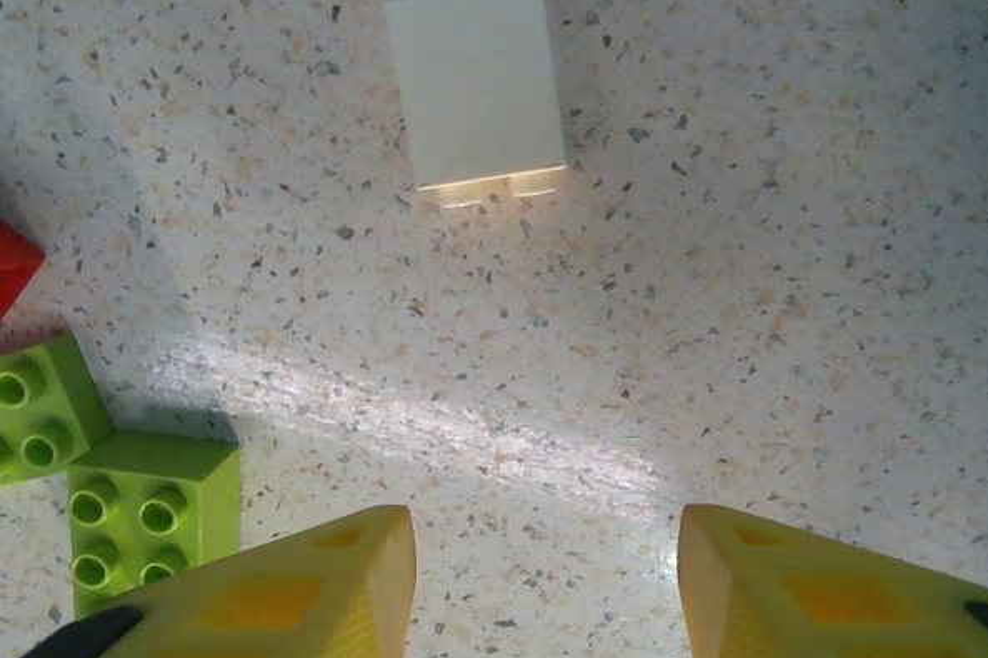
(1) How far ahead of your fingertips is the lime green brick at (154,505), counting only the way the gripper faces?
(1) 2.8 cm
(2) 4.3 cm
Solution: (2) 4.3 cm
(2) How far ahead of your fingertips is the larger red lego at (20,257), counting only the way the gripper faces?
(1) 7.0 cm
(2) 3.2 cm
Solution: (1) 7.0 cm
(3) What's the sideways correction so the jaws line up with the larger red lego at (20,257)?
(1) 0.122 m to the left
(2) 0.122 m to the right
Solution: (1) 0.122 m to the left
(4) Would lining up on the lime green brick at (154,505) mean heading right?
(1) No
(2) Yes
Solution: (1) No
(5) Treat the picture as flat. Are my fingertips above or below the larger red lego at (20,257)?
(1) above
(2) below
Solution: (2) below
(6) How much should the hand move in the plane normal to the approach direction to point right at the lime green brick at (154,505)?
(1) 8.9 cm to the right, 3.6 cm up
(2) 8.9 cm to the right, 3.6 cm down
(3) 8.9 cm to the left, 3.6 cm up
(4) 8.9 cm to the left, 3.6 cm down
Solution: (4) 8.9 cm to the left, 3.6 cm down
